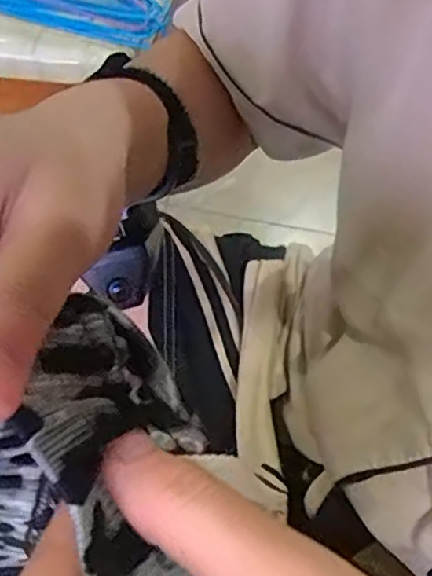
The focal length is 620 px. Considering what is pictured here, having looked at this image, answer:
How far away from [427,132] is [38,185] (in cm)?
16.0

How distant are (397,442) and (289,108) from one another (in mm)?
168

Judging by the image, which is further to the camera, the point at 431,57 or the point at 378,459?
the point at 378,459

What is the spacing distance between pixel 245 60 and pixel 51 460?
24.3 centimetres

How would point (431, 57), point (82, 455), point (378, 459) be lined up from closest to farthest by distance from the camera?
point (82, 455) → point (431, 57) → point (378, 459)

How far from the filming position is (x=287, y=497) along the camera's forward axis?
14.65 inches

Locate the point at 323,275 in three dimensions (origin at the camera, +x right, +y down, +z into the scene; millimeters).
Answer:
(74, -9, 441)

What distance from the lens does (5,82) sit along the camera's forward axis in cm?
67.7

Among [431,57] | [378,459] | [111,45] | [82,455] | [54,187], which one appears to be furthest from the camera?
[111,45]

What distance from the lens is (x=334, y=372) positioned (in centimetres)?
33.9

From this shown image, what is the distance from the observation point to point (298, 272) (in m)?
0.46

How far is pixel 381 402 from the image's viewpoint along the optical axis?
305 mm

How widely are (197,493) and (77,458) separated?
0.083 feet

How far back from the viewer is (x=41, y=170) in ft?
0.50

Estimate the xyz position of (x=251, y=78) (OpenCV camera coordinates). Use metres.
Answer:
(0.018, -0.106, 0.311)

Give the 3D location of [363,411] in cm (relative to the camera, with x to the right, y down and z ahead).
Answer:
(7.0, 5.9, 30.8)

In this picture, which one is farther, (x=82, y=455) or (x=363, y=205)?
(x=363, y=205)

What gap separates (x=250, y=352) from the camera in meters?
0.41

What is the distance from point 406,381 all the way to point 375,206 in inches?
3.40

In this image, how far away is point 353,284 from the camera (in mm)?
315

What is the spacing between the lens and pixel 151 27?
64.3 centimetres

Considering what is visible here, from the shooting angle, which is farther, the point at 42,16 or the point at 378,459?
the point at 42,16

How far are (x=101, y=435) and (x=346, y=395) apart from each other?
0.687 ft
